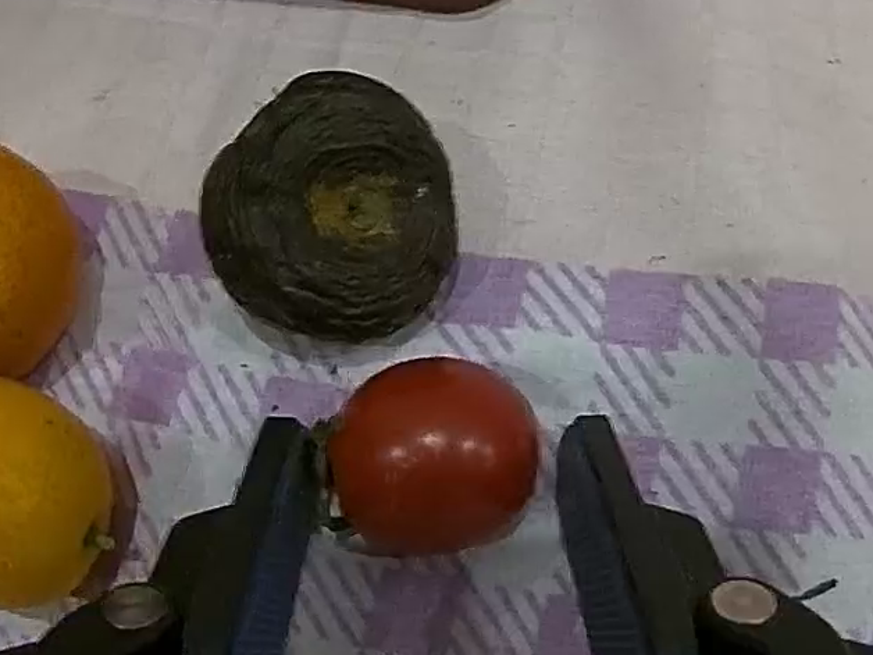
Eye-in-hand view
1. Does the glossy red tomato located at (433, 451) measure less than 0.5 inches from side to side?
No.
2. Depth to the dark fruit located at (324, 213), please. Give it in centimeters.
I'd estimate 12.1 centimeters.
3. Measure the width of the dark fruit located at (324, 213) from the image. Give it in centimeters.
The dark fruit located at (324, 213): about 3.8 centimeters.
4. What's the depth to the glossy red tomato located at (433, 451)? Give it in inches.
That's 4.2 inches.
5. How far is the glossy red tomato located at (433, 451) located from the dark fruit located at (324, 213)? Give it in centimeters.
Looks like 3.7 centimeters.
